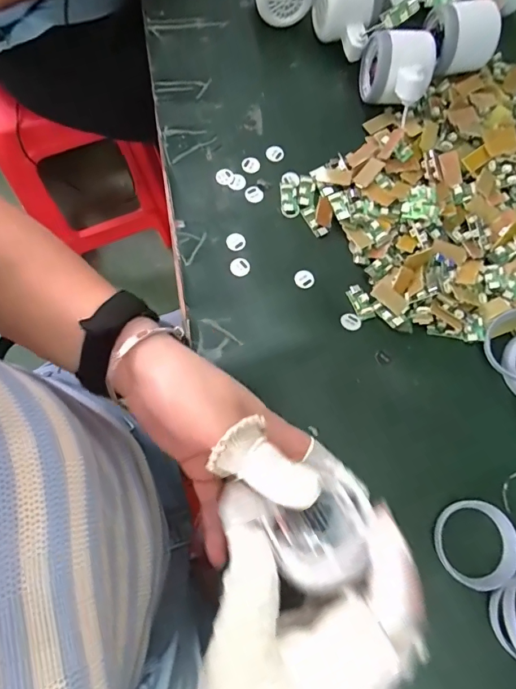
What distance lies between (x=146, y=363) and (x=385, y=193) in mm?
282

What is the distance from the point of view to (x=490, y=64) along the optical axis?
0.480 m

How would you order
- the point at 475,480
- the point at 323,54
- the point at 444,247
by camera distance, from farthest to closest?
the point at 323,54 → the point at 444,247 → the point at 475,480

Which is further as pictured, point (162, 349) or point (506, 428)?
point (506, 428)

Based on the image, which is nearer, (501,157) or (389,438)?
(389,438)

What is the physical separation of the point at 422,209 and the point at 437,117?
112 mm

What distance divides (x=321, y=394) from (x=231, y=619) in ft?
0.627

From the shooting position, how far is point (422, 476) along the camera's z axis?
0.357 metres

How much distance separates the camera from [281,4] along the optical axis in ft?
1.499

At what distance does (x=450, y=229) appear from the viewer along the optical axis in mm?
406

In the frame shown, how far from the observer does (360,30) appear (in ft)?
1.453

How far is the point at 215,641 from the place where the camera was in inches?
8.38

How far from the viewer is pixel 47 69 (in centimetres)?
66.6

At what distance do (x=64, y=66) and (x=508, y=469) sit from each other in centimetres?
81.8

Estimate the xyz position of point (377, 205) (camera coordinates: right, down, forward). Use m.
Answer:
(0.110, -0.129, 0.399)

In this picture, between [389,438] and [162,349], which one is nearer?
[162,349]

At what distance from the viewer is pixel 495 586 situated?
0.317 meters

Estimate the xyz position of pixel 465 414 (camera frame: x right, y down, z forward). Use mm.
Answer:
(172, 58, 364)

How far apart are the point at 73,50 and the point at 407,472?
30.00 inches

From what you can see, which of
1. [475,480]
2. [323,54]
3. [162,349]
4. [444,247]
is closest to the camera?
[162,349]

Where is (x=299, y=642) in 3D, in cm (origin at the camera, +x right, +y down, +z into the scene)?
(1.9, 14.1, 20.4)

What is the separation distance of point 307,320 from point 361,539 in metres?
0.192

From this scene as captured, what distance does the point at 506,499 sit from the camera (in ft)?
1.133
